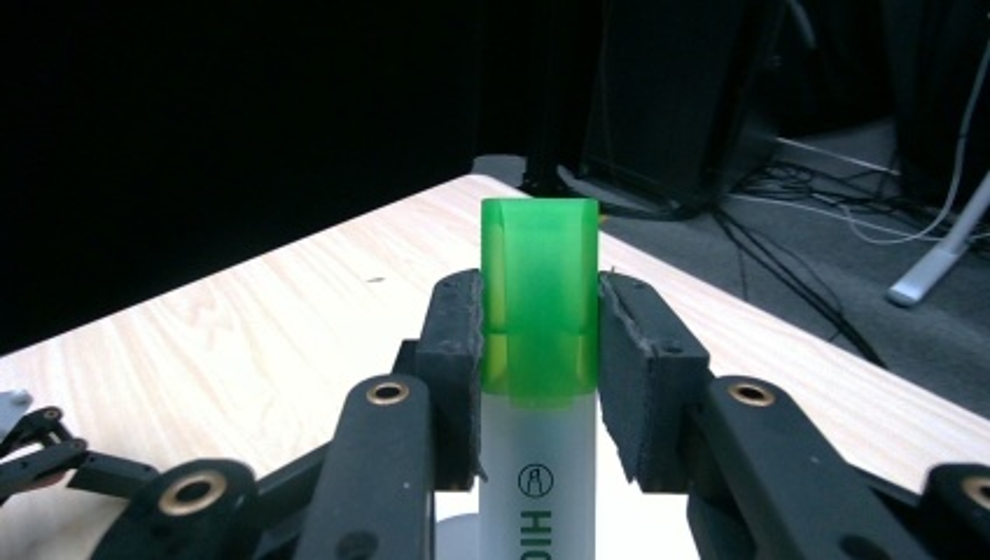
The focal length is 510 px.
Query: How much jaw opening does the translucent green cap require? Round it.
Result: 0.02 m
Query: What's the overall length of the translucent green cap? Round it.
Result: 0.04 m
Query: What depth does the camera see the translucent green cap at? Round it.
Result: 0.09 m
